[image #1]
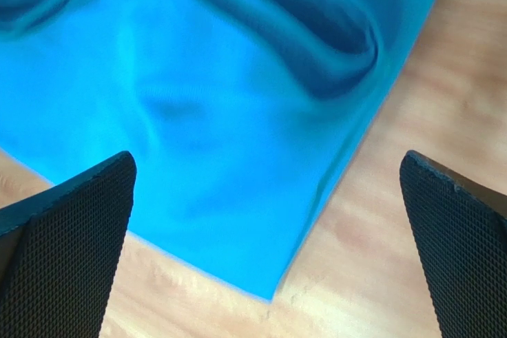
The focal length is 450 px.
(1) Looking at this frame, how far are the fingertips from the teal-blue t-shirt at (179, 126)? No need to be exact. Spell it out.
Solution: Eight centimetres
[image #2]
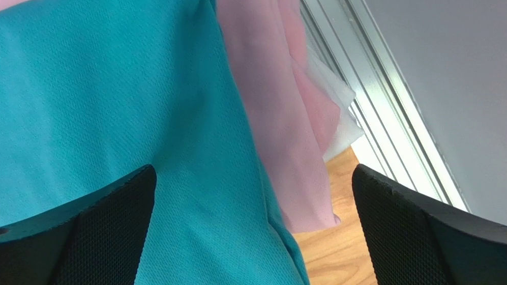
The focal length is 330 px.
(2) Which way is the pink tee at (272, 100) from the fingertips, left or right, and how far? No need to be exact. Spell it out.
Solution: One centimetre to the right
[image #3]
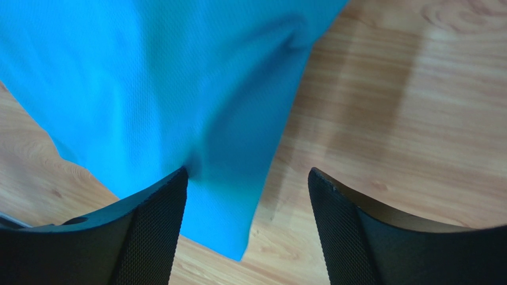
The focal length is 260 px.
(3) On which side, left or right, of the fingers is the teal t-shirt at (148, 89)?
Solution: Left
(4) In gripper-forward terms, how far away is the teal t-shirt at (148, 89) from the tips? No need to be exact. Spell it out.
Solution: Three centimetres
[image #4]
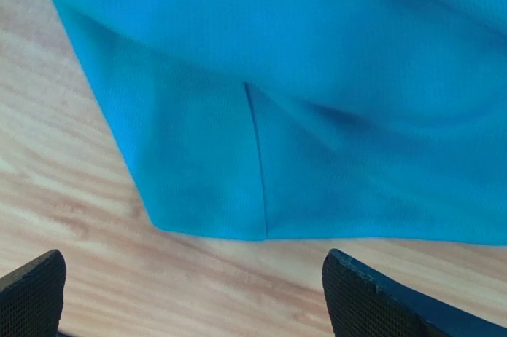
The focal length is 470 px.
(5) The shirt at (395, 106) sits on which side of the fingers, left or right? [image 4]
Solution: Right
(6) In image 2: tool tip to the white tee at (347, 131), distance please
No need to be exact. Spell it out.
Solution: Twelve centimetres
